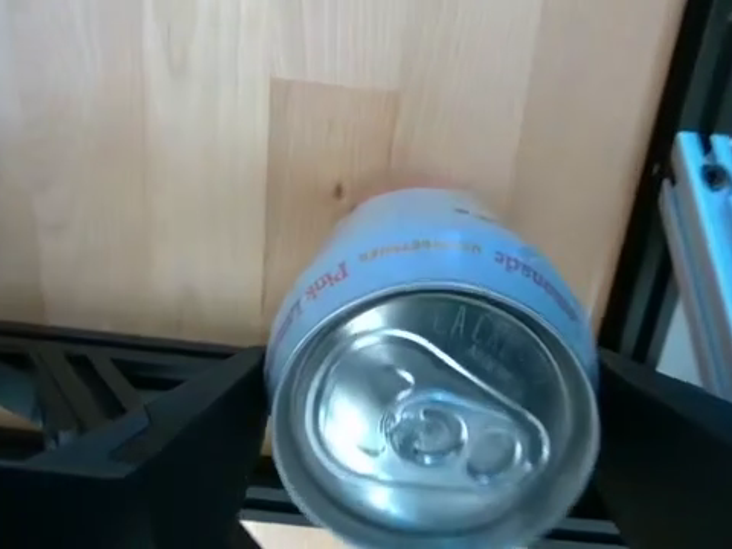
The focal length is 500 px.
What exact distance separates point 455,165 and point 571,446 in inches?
4.87

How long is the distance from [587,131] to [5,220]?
0.230 m

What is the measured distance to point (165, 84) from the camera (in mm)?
181

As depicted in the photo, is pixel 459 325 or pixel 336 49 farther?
pixel 336 49

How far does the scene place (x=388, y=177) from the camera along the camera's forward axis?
7.41 inches

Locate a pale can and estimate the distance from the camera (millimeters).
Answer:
(433, 388), 84 millimeters

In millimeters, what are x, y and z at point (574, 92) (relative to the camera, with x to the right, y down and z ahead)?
(75, -66, 177)

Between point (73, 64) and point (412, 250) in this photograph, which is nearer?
point (412, 250)

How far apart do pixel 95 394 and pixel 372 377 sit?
13.1 cm

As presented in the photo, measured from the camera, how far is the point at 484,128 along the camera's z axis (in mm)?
182

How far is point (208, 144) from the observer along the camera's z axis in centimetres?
18.7

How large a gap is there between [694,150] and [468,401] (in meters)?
0.150

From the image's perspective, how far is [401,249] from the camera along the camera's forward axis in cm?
8.7

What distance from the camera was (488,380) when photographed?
0.083 metres

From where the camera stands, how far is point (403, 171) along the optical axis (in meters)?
0.188

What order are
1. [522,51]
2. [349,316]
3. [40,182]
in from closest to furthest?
[349,316] < [522,51] < [40,182]

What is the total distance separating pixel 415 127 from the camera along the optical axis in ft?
0.598

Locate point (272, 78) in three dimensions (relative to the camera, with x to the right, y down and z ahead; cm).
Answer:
(-3.4, -7.1, 17.9)
